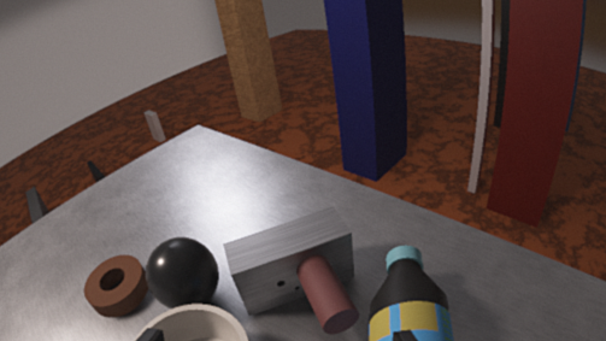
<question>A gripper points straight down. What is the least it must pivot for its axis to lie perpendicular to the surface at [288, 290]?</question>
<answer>89 degrees</answer>
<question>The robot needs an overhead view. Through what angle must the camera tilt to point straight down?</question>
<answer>58 degrees</answer>
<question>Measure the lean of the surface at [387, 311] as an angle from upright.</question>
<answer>52 degrees</answer>
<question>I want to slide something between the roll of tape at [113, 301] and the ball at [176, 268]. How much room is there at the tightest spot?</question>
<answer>25 millimetres</answer>
